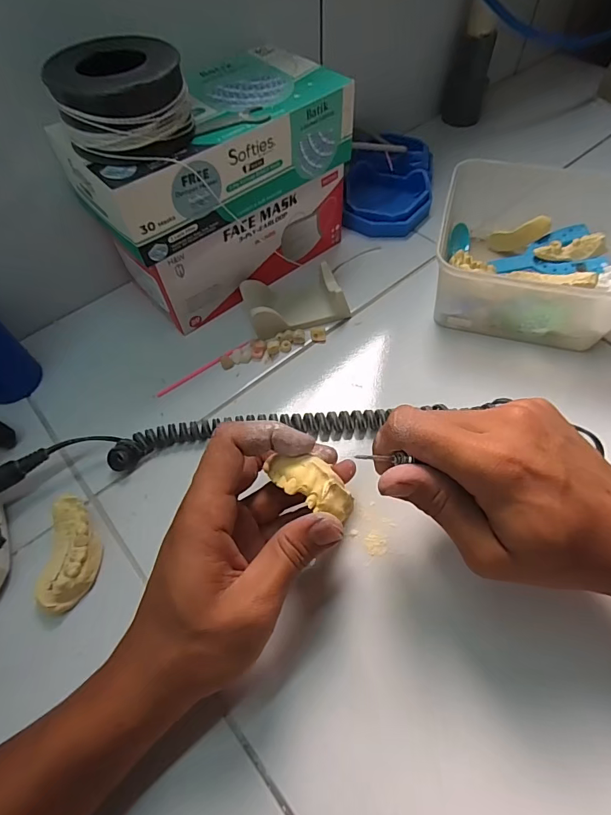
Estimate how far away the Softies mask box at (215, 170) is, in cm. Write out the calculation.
Edges: (88, 209), (350, 79)
True span ≈ 23.1 cm
Span in the image = √((350 − 88)² + (209 − 79)²) = 292 px
Focal length ≈ 420 px
Distance = focal length × true span / span in the image = 420 × 23.1 / 292 = 33.2 cm
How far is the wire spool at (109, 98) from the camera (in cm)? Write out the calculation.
Edges: (49, 93), (189, 93)
True span ≈ 9.1 cm
Span in the image = 189 − 49 = 140 px
Distance = focal length × true span / span in the image = 420 × 9.1 / 140 = 27.3 cm
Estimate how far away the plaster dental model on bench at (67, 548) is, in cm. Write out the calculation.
Edges: (78, 497), (53, 615)
True span ≈ 7.9 cm
Span in the image = √((78 − 53)² + (615 − 497)²) = 121 px
Distance = focal length × true span / span in the image = 420 × 7.9 / 121 = 27.4 cm
